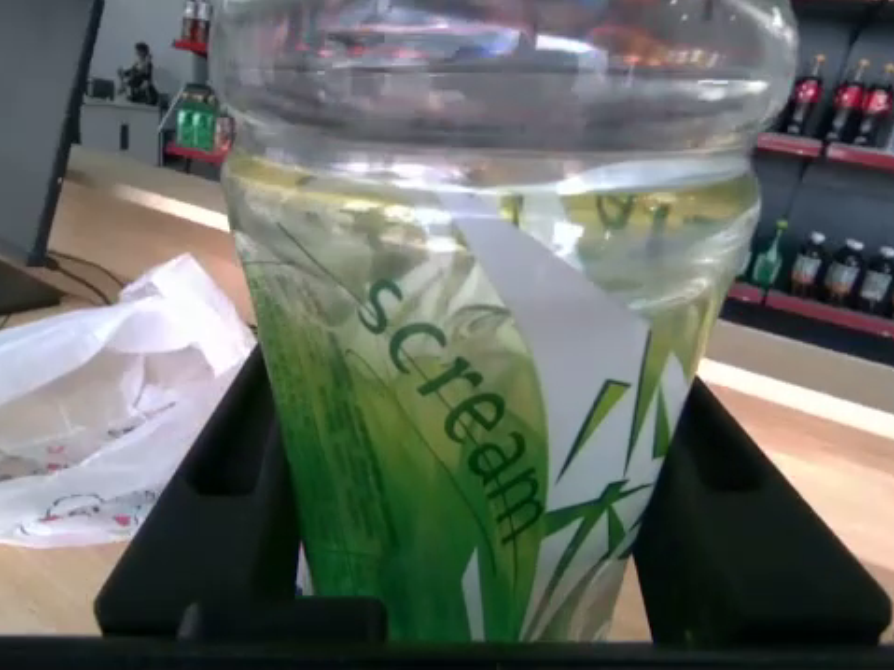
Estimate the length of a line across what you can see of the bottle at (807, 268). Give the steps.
Actual size ≈ 18.5 cm
Endpoints: (800, 295), (817, 232)
Size in pixels = √((817 - 800)² + (295 - 232)²) = 65 px
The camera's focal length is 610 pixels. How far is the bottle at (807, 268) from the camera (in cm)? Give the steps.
Depth = focal length · actual size / size in pixels = 610 · 18.5 / 65 = 173.6 cm
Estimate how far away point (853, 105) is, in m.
1.63
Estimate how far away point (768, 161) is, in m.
1.89
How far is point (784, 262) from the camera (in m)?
1.83
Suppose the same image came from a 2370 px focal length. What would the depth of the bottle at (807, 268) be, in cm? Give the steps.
Depth = focal length · actual size / size in pixels = 2370 · 18.5 / 65 = 674.5 cm
